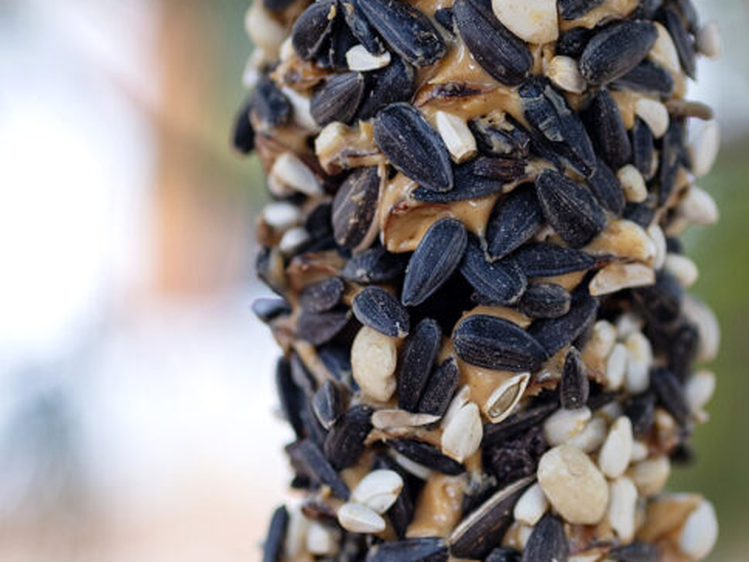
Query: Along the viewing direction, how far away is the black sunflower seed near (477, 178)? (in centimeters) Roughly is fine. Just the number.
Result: 24
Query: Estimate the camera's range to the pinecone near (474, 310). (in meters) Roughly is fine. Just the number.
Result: 0.24
